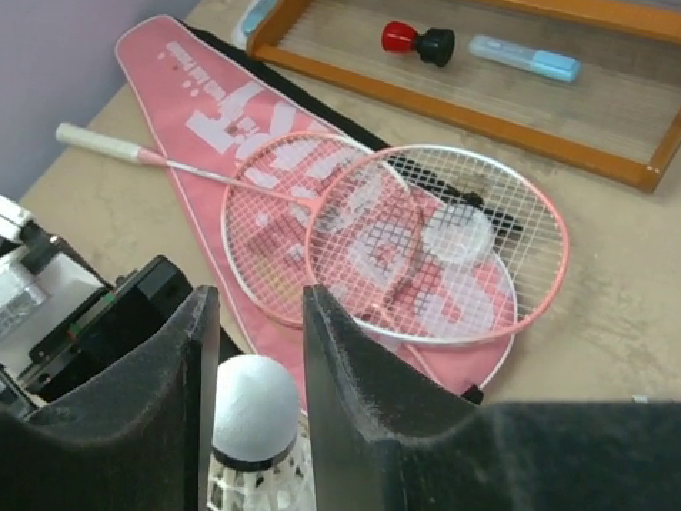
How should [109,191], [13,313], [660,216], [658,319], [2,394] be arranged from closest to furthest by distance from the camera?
[13,313], [2,394], [658,319], [660,216], [109,191]

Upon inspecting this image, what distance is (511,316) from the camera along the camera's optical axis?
54.7 centimetres

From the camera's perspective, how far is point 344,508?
2.94 inches

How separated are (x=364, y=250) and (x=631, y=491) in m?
0.58

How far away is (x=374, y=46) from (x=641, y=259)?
0.39m

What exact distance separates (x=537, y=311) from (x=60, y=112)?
2.253ft

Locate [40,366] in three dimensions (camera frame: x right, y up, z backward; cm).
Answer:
(-14.6, -5.4, -28.8)

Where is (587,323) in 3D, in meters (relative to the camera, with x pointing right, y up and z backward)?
(0.205, -0.057, -0.551)

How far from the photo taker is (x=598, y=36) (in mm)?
676

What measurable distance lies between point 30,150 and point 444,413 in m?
0.89

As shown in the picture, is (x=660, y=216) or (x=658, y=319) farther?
(x=660, y=216)

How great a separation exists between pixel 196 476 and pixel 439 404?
4.4 centimetres

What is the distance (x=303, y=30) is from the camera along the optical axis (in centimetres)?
80.6

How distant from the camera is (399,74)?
2.380 feet

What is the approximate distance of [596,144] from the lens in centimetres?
62.3

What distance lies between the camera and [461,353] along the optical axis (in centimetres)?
54.7

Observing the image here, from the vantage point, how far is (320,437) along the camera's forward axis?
0.330 feet

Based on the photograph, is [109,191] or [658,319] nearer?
[658,319]

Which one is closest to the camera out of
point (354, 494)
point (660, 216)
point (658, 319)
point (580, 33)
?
point (354, 494)

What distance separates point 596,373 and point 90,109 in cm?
73.8

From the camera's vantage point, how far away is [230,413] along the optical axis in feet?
0.51

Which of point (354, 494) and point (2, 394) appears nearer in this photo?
point (354, 494)

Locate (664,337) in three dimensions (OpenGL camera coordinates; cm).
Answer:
(25.8, -6.5, -53.2)
